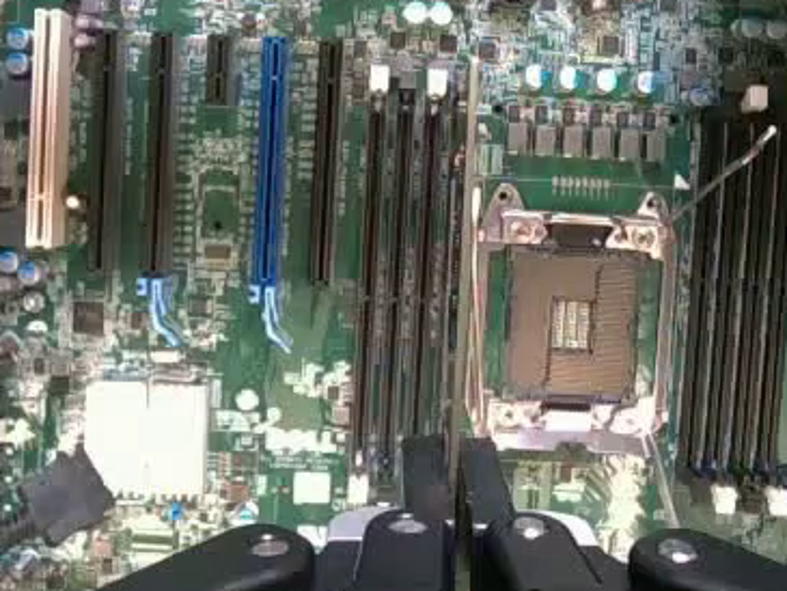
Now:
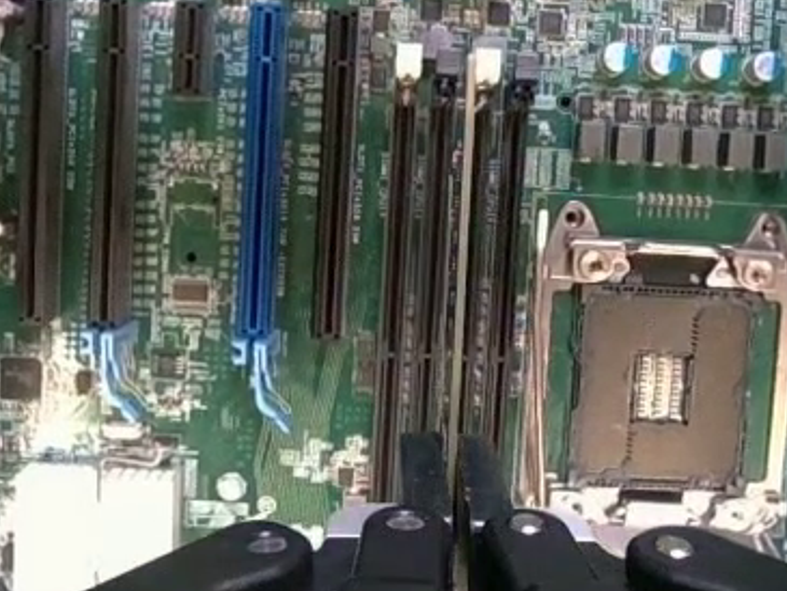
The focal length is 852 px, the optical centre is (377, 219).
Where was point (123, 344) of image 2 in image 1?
[168, 289]
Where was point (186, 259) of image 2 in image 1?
[214, 227]
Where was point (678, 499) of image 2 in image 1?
[586, 409]
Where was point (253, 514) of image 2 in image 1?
[262, 424]
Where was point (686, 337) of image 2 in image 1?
[591, 286]
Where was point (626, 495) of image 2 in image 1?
[546, 406]
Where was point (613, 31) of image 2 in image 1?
[534, 56]
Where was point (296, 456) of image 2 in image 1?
[296, 377]
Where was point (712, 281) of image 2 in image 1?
[610, 244]
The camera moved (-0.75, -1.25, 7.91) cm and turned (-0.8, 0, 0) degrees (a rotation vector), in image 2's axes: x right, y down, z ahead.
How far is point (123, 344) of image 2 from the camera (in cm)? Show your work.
Same point in image 1: (168, 289)
Lens distortion: small
With the camera's turn undone = (168, 289) rotated by (0.8, 0, 0) degrees = (168, 277)
Parallax in y = 277 - 344 = -67 px
Pixels from centre = 277 - 219 = 58 px
Depth = (focal length × move down - pixels from centre × move ahead) / parallax = (852 × (-1.25) - 58 × 7.91) / (-67) = (-1065 - 458.78) / (-67) = -1523.78 / (-67) = 22.7 cm
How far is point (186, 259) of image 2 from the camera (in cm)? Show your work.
Same point in image 1: (214, 227)
Lens distortion: small
With the camera's turn undone = (214, 227) rotated by (0.8, 0, 0) degrees = (214, 215)
Parallax in y = 215 - 259 = -44 px
Pixels from centre = 215 - 219 = -4 px
Depth = (focal length × move down - pixels from centre × move ahead) / parallax = (852 × (-1.25) - (-4) × 7.91) / (-44) = (-1065 - (-31.64)) / (-44) = -1033.36 / (-44) = 23.5 cm
